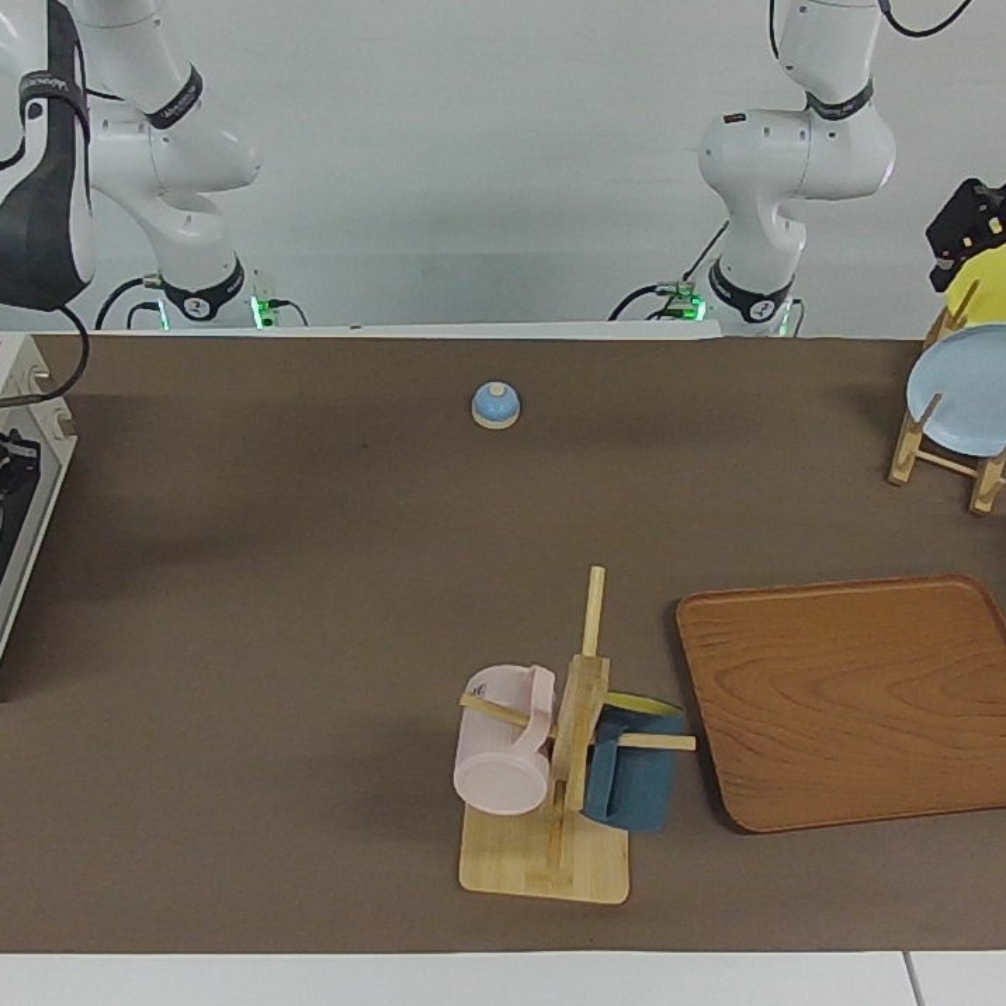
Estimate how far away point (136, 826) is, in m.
0.843
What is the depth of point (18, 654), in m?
0.943
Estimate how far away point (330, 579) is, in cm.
100.9
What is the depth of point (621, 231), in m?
1.854
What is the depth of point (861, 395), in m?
1.187
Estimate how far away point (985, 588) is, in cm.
101.3
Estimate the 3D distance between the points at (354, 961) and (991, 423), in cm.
96.5
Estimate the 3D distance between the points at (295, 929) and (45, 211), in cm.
63.9
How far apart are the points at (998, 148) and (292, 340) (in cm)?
147.6
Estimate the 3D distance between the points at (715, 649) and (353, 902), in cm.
45.9
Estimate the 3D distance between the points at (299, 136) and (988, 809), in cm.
153.2
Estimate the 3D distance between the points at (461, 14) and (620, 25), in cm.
27.6
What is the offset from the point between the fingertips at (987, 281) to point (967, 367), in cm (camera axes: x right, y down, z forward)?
16.0, 2.4, 31.0
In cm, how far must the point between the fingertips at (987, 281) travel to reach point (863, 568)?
38.5
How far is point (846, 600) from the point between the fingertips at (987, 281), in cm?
39.1
